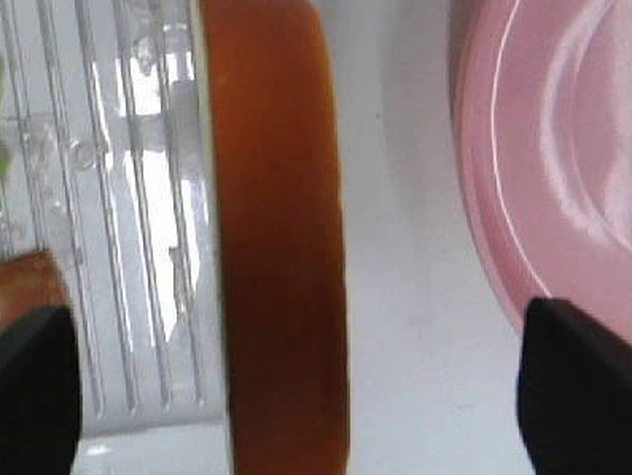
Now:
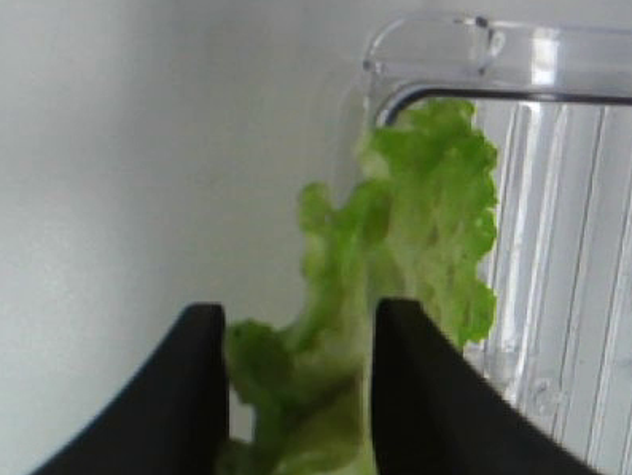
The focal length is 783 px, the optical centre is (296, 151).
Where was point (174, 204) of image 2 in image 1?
out of view
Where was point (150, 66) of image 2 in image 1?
out of view
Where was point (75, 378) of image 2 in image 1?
out of view
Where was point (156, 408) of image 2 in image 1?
on the gripper
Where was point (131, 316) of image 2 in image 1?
out of view
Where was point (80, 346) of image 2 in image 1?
out of view
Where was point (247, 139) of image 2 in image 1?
out of view
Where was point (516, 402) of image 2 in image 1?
[62, 162]
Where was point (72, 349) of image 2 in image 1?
out of view
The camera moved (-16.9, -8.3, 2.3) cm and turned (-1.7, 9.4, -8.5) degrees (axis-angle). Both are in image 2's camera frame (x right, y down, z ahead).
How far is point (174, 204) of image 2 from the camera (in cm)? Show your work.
Same point in image 1: out of view, so can't triangulate
Depth ≈ 17.9 cm
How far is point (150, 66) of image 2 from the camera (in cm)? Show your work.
Same point in image 1: out of view, so can't triangulate
Depth ≈ 17.2 cm
